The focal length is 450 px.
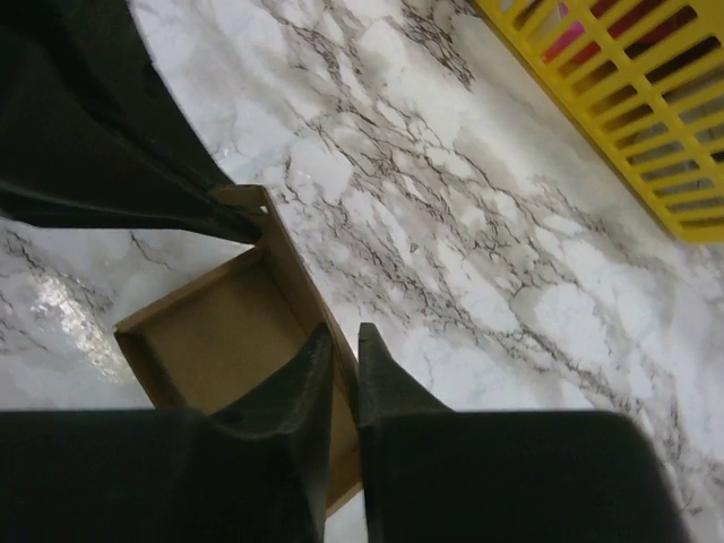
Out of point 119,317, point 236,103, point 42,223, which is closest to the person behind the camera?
point 42,223

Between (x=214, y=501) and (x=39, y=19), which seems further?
(x=39, y=19)

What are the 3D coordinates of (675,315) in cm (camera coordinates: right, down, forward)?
(22.3, 3.0, 31.6)

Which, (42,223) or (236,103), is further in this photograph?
(236,103)

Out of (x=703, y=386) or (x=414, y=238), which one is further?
(x=703, y=386)

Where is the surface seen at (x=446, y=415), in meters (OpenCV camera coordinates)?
(0.006, 0.011, 0.034)

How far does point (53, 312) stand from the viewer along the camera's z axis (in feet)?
0.75

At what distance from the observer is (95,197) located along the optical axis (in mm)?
100

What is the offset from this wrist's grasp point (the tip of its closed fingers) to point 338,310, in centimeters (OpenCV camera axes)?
(-0.9, 0.2, 11.3)

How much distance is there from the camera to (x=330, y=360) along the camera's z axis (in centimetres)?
11.4

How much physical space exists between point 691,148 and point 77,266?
1.140ft

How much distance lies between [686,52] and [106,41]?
10.80 inches

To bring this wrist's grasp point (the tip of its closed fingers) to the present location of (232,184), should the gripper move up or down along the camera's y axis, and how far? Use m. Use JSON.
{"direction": "up", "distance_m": 0.049}

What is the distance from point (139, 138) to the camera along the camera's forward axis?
0.357 ft

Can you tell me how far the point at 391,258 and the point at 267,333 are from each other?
3.41 inches

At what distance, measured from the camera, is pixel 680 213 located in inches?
11.47

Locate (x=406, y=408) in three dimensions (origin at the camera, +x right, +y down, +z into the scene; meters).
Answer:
(0.007, 0.023, 0.077)

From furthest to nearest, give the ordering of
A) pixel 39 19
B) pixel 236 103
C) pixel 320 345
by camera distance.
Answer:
pixel 236 103
pixel 320 345
pixel 39 19

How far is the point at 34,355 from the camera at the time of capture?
0.736 feet

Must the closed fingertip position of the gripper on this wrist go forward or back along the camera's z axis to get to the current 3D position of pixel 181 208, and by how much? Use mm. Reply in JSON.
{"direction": "back", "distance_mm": 19}

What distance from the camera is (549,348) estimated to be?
0.29m

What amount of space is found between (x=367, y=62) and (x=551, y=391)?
24.4 centimetres

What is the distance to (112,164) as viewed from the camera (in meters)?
0.10

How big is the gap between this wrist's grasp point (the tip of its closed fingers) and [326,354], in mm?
37

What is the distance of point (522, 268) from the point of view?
0.958 feet

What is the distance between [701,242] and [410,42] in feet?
0.79

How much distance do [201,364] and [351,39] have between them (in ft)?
0.72
